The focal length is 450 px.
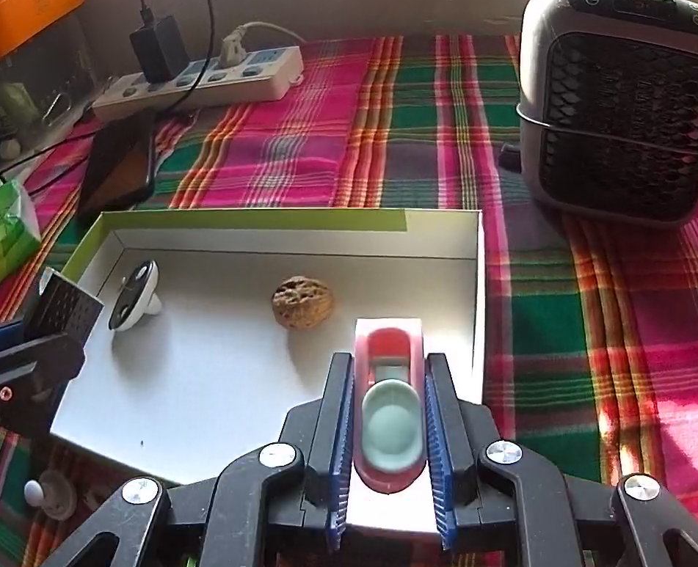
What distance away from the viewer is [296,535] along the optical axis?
0.069 m

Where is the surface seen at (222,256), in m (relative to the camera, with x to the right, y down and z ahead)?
(-0.077, -0.016, 0.266)

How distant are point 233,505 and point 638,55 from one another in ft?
0.719

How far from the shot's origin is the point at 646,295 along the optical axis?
0.198 metres

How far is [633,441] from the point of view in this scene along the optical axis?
15.6cm

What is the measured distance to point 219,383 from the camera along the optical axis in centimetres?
21.3

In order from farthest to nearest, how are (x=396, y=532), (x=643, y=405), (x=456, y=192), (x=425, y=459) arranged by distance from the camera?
1. (x=456, y=192)
2. (x=643, y=405)
3. (x=396, y=532)
4. (x=425, y=459)

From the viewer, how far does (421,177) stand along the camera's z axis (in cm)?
28.5

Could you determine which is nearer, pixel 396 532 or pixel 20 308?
pixel 396 532

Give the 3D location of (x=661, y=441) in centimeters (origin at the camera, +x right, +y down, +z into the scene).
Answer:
(13.2, 7.1, 15.2)

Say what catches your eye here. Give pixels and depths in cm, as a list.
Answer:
- small grey fan heater (630, 107): 17.1 cm

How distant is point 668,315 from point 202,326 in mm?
246

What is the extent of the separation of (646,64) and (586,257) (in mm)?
108

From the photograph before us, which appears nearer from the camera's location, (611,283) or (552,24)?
(552,24)

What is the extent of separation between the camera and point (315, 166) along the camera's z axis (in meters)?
0.308

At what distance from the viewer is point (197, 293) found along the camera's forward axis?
0.252 m

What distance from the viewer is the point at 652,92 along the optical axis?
16.1 centimetres

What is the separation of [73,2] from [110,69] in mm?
136
